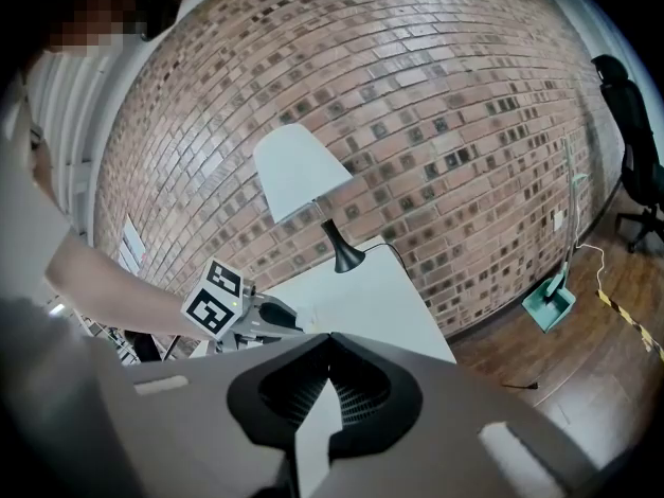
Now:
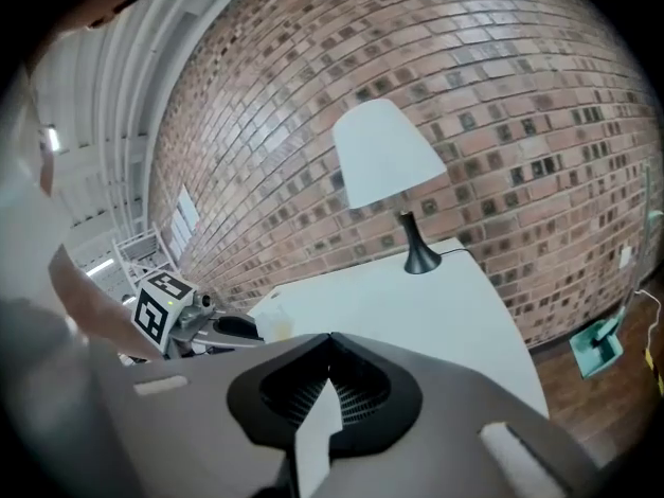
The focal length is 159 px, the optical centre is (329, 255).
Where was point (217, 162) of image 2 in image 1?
[159, 190]
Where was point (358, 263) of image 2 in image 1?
[299, 272]
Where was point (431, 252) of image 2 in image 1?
[355, 251]
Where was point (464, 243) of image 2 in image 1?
[388, 238]
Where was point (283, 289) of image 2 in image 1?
hidden
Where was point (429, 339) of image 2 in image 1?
[348, 325]
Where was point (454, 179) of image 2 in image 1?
[371, 184]
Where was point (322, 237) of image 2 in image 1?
[263, 253]
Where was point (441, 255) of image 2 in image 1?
[364, 252]
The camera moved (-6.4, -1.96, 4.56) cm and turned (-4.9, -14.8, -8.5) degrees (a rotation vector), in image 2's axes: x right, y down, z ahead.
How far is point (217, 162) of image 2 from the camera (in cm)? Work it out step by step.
Match in image 1: (159, 190)
Lens distortion: too large to triangulate
Depth ≈ 62.1 cm
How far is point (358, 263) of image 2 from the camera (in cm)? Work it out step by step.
Match in image 1: (299, 272)
Lens distortion: small
Without the rotation = (299, 272) rotated by (4.9, 14.8, 8.5) degrees = (339, 257)
Shift in x = 339 - 358 = -19 px
Pixels from centre = 339 - 329 = 10 px
Depth = (focal length * move right - pixels from centre * move ahead) / shift = (159 * (-6.4) - 10 * 4.56) / (-19) = (-1017.6 - 45.6) / (-19) = -1063.2 / (-19) = 56.0 cm
